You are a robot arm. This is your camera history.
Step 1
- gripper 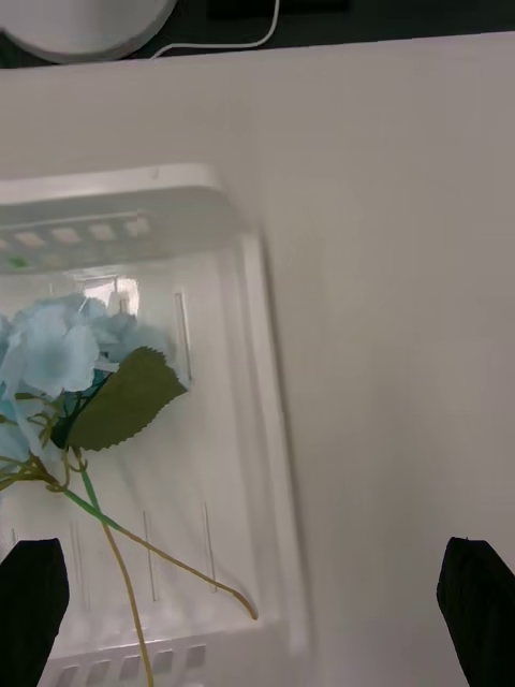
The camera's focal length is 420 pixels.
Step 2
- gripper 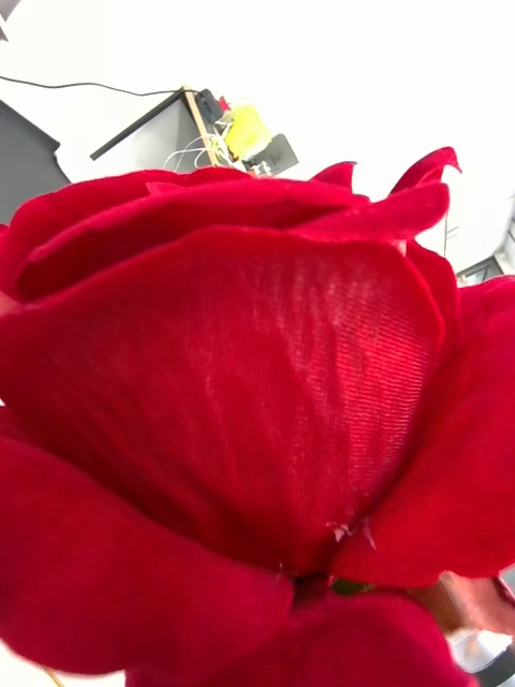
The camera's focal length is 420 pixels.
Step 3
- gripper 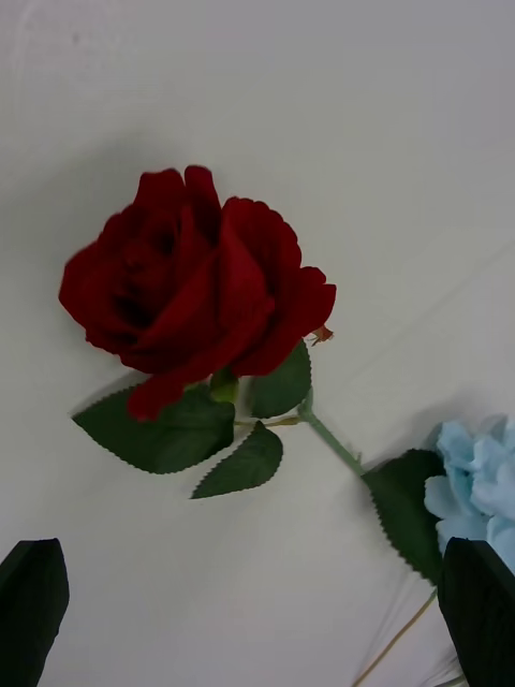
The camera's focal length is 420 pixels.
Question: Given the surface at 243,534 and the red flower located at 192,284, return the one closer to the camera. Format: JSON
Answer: {"answer": "red flower located at 192,284"}

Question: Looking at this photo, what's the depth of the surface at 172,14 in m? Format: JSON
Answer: {"answer_m": 0.155}

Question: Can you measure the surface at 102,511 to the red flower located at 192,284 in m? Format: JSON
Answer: {"answer_m": 0.153}

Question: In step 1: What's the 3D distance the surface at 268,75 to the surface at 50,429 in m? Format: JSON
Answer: {"answer_m": 0.363}

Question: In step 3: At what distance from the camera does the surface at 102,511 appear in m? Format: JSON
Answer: {"answer_m": 0.219}

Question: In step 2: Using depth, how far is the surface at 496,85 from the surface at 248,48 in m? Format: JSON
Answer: {"answer_m": 1.635}

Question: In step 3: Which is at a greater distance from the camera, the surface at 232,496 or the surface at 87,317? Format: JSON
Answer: {"answer": "surface at 232,496"}

